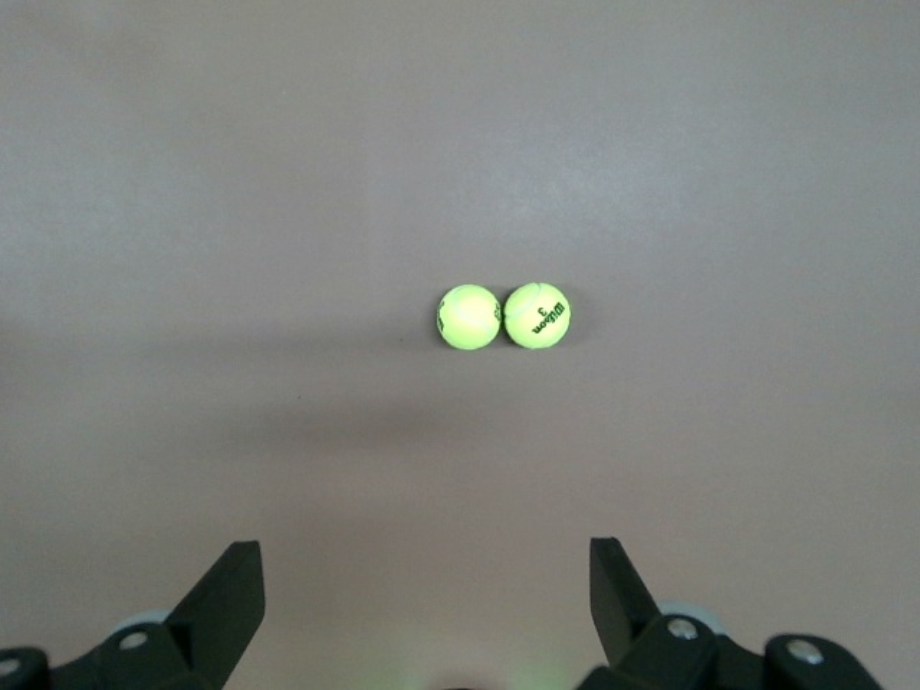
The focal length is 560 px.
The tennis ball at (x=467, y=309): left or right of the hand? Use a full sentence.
In the photo, the tennis ball at (x=467, y=309) is found to the right of the gripper.
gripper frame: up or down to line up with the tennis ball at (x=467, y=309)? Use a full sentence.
In gripper coordinates, the vertical direction toward the tennis ball at (x=467, y=309) is up.
